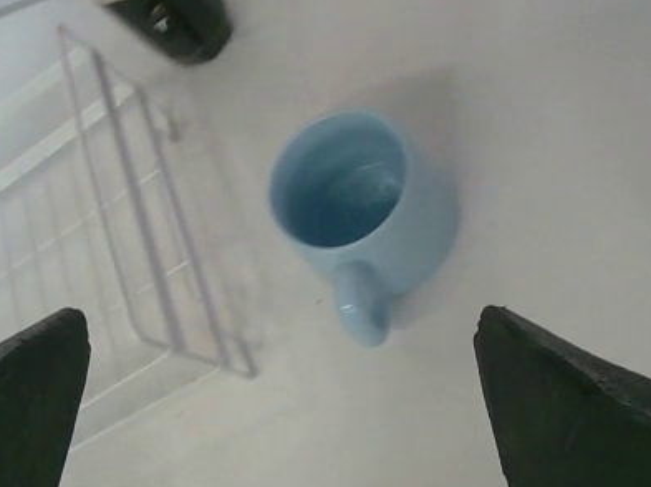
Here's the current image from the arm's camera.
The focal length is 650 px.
1. If the dish rack at (48,209) were picked up and set down at the light blue cup at (361,204), which way would it have moved across the image: left or right?
Right
2. Is the light blue cup at (361,204) narrow enough for a 5cm grip? Return a boolean.
False
